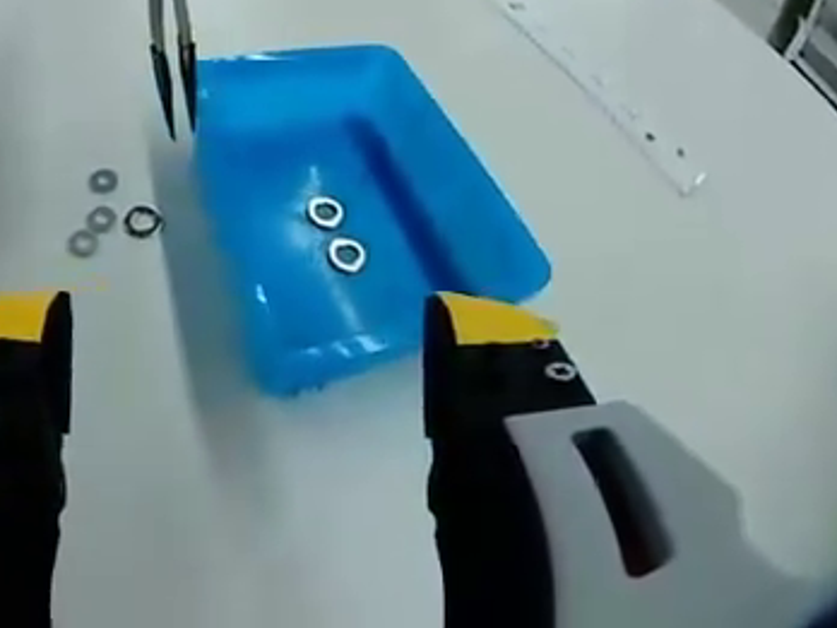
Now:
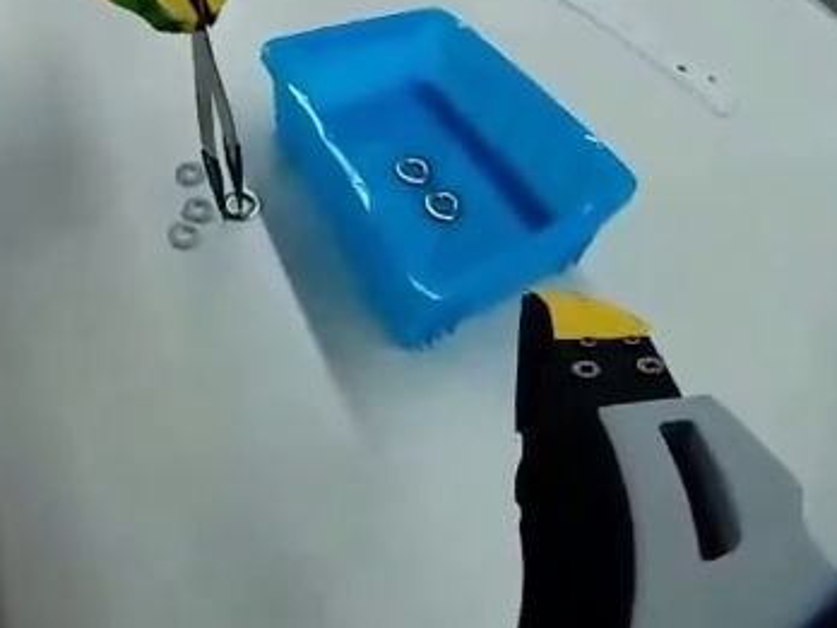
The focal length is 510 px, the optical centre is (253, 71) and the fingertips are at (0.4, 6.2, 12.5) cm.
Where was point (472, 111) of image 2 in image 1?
[402, 159]
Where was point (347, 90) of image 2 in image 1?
[276, 120]
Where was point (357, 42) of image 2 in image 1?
[297, 71]
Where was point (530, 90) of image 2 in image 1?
[461, 150]
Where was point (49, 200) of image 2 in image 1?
out of view
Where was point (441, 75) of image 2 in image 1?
[379, 116]
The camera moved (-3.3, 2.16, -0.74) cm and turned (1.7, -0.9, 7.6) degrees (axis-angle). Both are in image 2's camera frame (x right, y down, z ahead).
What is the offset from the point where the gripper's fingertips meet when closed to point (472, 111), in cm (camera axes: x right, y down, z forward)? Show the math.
Same point in image 1: (402, 159)
Lens distortion: too large to triangulate
Depth ≈ 27.7 cm
Right of the camera ≈ 12.8 cm
Down from the camera ≈ 2.4 cm
Offset = (right, down, depth) - fingertips = (12.8, 2.4, 27.7) - (0.4, 6.2, 12.5) = (12.4, -3.8, 15.2) cm
Would closing now pinch that exact spot? no
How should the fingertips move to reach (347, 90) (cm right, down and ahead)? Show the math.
Same point in image 1: (276, 120)
Lens distortion: small
Corrected for the turn = (276, 120) rotated by (-1.7, 0.9, -7.6) degrees = (291, 131)
Shift in x = 291 - 347 = -56 px
Pixels from centre = 291 - 253 = 38 px
Depth = (focal length · move right - pixels from centre · move ahead) / shift = (510 · (-3.3) - 38 · (-0.74)) / (-56) = (-1683 - (-28.12)) / (-56) = -1654.88 / (-56) = 29.6 cm
Right of the camera = (x - centre x) · depth / focal length = (347 - 253) · 29.6 / 510 = 5.5 cm
Down from the camera = (y - centre y) · depth / focal length = (90 - 71) · 29.6 / 510 = 1.1 cm
Offset = (right, down, depth) - fingertips = (5.5, 1.1, 29.6) - (0.4, 6.2, 12.5) = (5.1, -5.1, 17.1) cm
Would closing now pinch that exact spot? no
